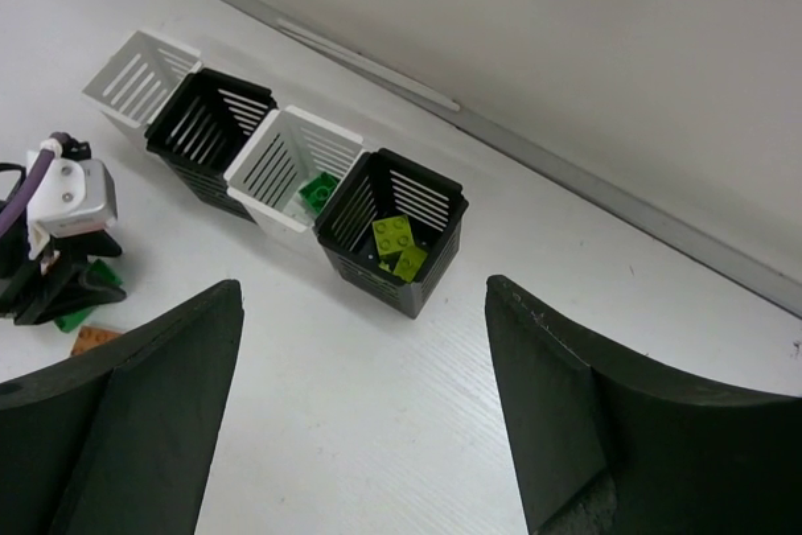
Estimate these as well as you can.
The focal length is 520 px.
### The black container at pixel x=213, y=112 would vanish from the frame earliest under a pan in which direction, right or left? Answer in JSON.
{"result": "right"}

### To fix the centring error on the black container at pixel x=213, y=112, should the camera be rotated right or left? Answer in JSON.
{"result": "left"}

